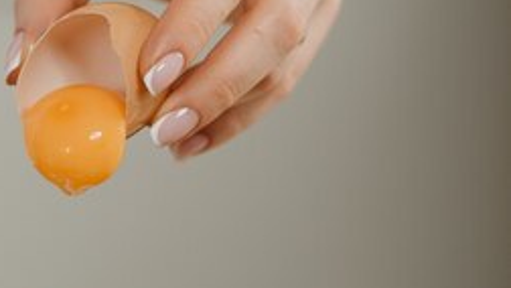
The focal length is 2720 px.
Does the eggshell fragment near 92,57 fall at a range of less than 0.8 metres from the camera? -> no
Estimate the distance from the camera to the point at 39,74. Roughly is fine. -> 1.04 metres
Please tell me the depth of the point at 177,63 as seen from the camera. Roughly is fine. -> 1.01 metres
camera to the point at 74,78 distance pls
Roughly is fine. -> 1.05 metres
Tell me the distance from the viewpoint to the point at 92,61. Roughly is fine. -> 1.05 metres
